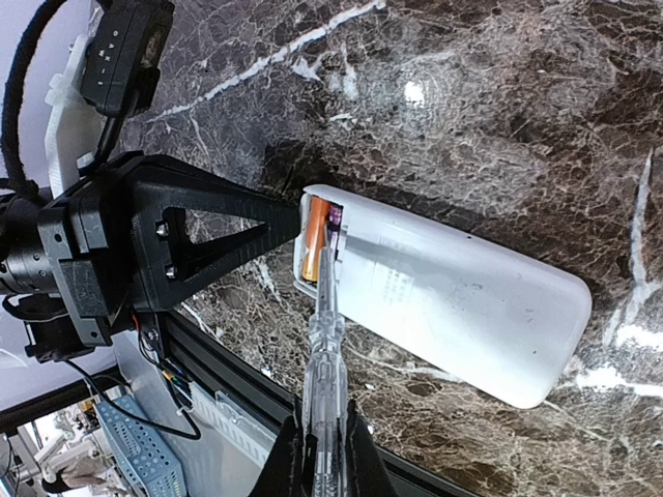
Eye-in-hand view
1. Compute the norm of the vector from pixel 321,432 to pixel 434,230. (Unit: inches)
3.1 inches.
2. please estimate depth for pixel 321,432
(Unit: inches)
3.1 inches.
3. I need to know if pixel 478,463 is closer than 10 inches to the camera.
Yes.
4. Range to pixel 437,237, in inches?
4.8 inches.
5. Which has the larger distance to the camera, pixel 544,195 or pixel 400,216?
Pixel 400,216.
6. Tell me how far into the scene pixel 339,330 sits, measured from the camera. (Unit: inches)
4.4 inches.
